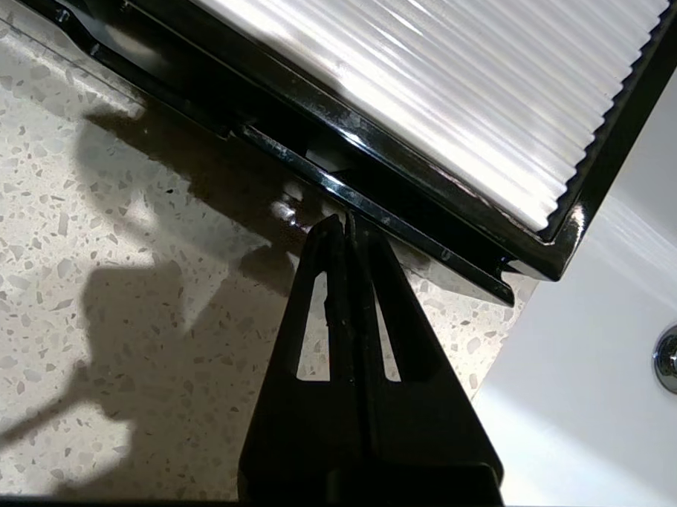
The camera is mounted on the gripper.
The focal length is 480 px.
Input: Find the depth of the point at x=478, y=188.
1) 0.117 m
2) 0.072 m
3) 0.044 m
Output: 1) 0.117 m
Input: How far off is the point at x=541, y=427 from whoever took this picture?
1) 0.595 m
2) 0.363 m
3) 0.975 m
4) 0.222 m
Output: 2) 0.363 m
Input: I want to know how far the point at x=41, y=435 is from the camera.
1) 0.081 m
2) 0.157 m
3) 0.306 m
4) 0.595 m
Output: 2) 0.157 m
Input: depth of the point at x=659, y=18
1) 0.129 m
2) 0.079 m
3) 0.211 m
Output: 1) 0.129 m
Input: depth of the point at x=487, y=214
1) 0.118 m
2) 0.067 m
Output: 1) 0.118 m
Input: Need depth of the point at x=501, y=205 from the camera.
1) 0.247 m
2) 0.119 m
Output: 2) 0.119 m
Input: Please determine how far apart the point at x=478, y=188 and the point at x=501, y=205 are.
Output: 0.007 m.
